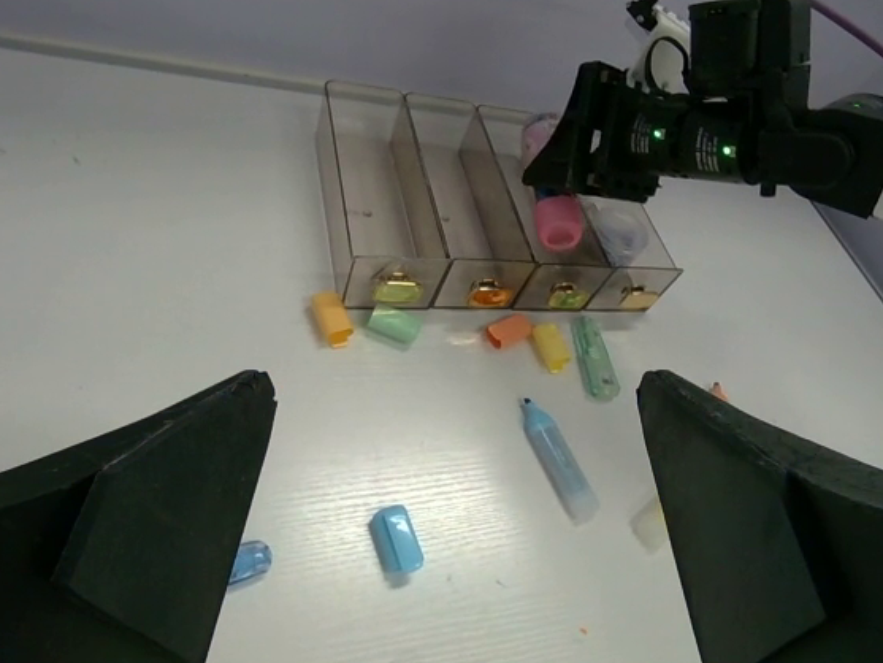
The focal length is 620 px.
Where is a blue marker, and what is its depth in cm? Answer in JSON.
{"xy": [542, 432], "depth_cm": 49.1}
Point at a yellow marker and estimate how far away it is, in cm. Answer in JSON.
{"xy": [554, 349], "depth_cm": 54.0}
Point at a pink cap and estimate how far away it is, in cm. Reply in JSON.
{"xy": [557, 214], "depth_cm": 54.1}
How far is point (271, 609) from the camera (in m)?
0.361
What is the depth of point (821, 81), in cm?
88.6
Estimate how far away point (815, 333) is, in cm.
71.5
